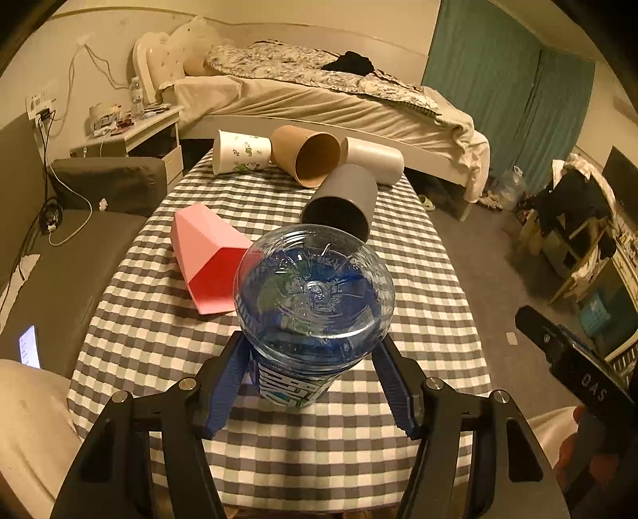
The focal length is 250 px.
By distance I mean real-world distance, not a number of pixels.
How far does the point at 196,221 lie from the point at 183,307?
74mm

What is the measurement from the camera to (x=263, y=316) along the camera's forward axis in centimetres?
8.7

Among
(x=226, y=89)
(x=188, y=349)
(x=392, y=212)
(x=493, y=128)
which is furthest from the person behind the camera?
(x=493, y=128)

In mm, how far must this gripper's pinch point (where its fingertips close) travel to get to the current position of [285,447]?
84

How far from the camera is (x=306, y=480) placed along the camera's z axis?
0.120 metres

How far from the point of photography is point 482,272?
1.101 metres

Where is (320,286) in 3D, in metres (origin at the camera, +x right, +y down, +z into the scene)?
(0.004, 0.005, 0.096)

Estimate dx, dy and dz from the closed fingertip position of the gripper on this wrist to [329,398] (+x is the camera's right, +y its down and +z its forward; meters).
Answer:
(0.014, 0.057, 0.033)

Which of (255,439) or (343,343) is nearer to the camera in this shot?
(343,343)

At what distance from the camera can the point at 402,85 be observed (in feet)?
4.478

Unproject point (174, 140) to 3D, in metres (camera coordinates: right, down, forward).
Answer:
(-0.713, -0.699, 1.012)

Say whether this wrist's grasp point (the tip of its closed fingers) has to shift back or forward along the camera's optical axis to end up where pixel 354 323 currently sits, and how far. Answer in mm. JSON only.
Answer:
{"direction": "back", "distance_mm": 42}

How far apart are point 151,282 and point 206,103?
1239mm

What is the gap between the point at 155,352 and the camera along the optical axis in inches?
6.28

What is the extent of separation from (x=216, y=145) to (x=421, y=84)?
9.105 feet

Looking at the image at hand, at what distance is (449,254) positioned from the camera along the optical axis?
113.9 cm

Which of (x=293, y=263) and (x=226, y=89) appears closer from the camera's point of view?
(x=293, y=263)

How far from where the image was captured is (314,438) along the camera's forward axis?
0.467ft

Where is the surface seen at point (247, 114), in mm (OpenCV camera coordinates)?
(-318, -807, 1029)

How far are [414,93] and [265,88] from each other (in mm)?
771

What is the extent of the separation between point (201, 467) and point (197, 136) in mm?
1435

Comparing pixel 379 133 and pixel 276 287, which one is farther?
pixel 379 133

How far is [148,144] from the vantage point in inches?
34.12

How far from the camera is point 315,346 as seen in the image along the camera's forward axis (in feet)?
0.275

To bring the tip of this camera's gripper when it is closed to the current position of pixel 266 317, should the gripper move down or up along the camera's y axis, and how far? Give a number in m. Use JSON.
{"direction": "up", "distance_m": 0.019}

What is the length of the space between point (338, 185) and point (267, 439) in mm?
227

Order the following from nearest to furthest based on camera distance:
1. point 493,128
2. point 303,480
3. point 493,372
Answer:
1. point 303,480
2. point 493,372
3. point 493,128
